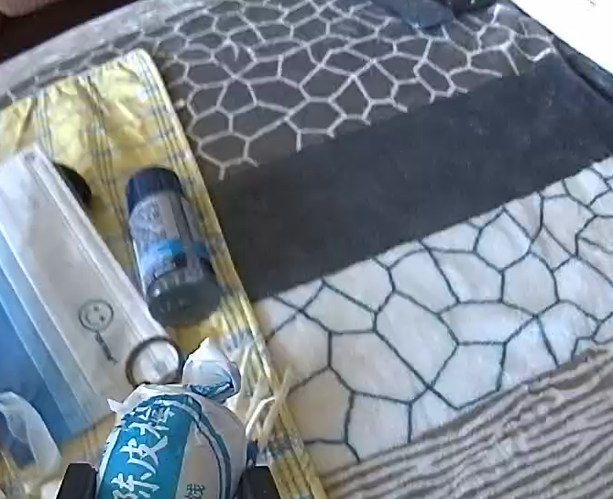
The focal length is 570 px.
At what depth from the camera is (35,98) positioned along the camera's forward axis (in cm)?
42.5

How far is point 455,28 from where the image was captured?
406 millimetres

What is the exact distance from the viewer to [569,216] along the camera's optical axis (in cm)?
29.0

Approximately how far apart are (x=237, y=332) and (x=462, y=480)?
125mm

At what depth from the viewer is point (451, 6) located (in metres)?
0.412

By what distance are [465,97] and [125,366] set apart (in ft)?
0.883

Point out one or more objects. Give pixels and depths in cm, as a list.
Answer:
- grey patterned blanket (547, 366): 24.1 cm
- blue mask pack (34, 274): 26.8 cm
- blue-and-white wrapped packet (167, 468): 9.9 cm
- dark blue bottle (171, 247): 26.3 cm

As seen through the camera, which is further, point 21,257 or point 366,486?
point 21,257

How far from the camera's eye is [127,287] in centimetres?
27.9

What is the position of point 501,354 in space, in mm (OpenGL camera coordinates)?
(92, -44, -248)

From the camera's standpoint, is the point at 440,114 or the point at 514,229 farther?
the point at 440,114

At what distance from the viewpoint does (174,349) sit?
25.8 cm

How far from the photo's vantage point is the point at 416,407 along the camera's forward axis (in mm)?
237

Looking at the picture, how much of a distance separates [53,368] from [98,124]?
204mm

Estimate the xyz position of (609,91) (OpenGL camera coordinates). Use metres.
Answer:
(0.217, 0.114, -0.345)

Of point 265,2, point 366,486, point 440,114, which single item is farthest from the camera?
point 265,2

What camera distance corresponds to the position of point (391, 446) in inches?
8.96

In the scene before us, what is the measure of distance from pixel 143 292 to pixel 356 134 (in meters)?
0.163
